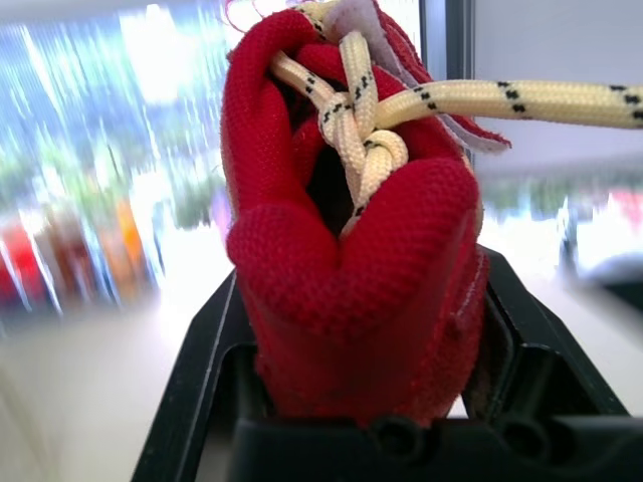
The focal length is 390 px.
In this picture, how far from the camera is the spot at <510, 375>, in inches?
2.5 inches.
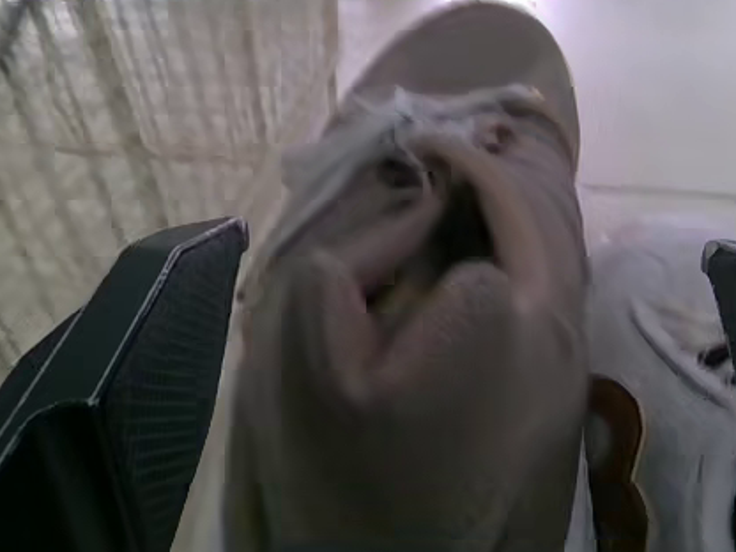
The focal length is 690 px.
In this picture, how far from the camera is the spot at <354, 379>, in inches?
3.1 inches.
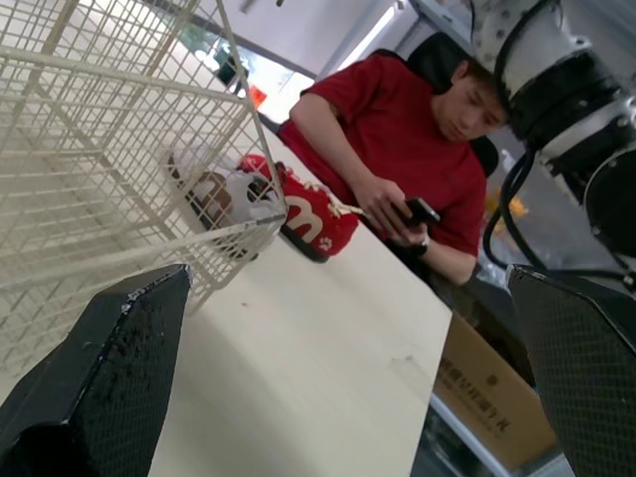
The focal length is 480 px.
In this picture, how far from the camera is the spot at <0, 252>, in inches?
9.9 inches.
